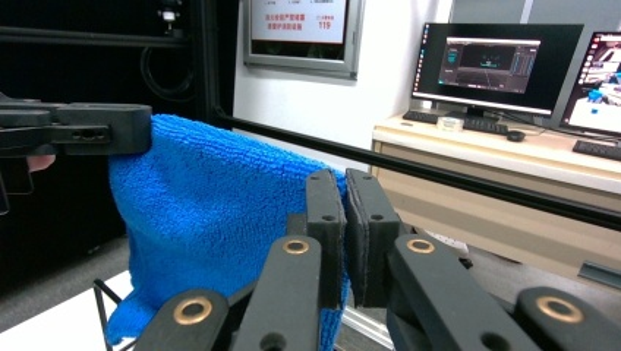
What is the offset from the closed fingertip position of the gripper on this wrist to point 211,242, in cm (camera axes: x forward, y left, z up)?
(5.3, 6.0, -2.8)

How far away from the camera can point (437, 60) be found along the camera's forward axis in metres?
1.537

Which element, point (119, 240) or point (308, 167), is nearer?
point (308, 167)

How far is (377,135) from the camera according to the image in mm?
1336

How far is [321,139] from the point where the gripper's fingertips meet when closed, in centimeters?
106.5

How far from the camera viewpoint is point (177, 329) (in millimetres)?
50

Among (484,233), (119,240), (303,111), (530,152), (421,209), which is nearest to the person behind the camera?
(530,152)

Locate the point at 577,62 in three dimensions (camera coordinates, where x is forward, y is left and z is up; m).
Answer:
(1.261, -1.069, 0.452)

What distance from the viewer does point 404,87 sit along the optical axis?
5.131 ft

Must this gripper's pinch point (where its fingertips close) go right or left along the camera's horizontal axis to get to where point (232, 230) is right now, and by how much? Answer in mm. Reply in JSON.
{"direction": "left", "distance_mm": 47}

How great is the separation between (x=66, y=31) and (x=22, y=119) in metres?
1.202

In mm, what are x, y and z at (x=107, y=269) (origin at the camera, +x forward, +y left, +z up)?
(1476, 944, -443)

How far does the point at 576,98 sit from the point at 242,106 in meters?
1.517

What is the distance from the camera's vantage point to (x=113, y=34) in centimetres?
114.4

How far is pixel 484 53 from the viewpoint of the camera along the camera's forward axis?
4.626 feet

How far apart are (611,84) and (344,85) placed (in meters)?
0.982

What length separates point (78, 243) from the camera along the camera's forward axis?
1.466 meters

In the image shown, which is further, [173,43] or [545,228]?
[173,43]

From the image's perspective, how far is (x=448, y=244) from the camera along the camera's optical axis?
5.480 feet

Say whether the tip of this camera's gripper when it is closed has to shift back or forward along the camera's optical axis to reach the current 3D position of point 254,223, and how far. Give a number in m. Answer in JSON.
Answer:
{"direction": "forward", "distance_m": 0.033}

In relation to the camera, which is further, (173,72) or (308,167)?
(173,72)

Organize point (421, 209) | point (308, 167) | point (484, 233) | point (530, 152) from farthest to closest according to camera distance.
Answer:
1. point (421, 209)
2. point (484, 233)
3. point (530, 152)
4. point (308, 167)

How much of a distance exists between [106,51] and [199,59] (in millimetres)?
344

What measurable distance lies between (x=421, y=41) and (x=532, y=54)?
1.573 feet

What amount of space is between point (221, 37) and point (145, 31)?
300mm

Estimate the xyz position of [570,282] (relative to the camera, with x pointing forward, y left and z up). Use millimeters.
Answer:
(1565, -1291, -536)

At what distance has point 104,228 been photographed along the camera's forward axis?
154.8 cm
